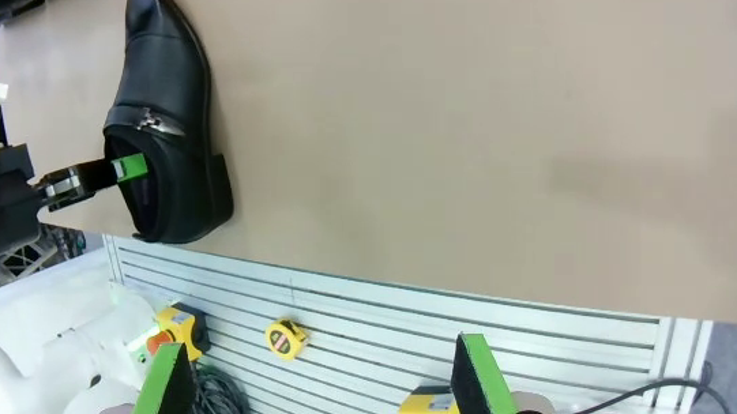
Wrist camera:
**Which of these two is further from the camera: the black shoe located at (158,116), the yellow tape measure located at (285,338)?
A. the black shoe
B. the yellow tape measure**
B

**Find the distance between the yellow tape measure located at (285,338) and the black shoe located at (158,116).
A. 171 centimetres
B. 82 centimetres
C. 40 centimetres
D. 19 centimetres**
C

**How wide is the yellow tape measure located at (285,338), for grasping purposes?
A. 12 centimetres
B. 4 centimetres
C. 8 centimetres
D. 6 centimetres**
D

